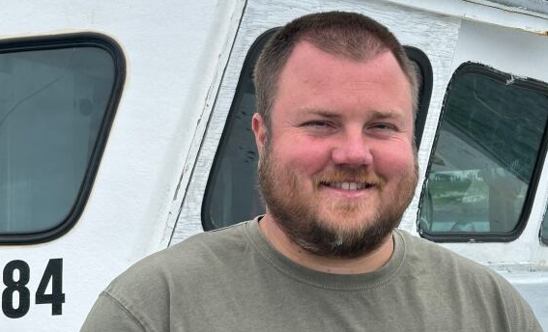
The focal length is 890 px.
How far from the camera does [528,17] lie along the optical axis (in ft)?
10.6

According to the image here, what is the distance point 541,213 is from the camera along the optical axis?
3.72 meters

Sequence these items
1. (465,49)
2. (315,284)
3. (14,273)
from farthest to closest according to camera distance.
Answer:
(465,49) > (14,273) > (315,284)

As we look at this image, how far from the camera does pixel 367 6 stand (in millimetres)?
2938

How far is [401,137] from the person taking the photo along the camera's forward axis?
1562 millimetres

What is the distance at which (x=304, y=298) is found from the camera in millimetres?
1485

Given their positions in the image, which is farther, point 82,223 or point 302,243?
point 82,223

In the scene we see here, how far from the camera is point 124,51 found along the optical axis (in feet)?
9.13

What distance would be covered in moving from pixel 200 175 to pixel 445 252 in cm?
118

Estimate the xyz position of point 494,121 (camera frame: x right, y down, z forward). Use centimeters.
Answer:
(87, -18, 345)

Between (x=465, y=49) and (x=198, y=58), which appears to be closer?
(x=198, y=58)

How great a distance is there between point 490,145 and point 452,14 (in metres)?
0.64

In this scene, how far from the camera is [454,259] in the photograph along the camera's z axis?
1682mm

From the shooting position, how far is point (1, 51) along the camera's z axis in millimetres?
2858

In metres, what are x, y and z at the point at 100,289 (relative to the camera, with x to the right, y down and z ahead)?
(-0.52, 0.37, 2.67)

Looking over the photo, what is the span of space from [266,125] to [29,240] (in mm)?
1383

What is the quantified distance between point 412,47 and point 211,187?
2.90 ft

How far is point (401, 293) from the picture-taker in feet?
5.06

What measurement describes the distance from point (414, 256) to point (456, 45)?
1.71 meters

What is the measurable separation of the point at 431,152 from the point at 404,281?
1642 mm

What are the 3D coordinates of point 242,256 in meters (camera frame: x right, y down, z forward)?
(-0.06, 0.16, 1.56)

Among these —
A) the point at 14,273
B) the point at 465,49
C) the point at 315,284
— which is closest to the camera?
the point at 315,284
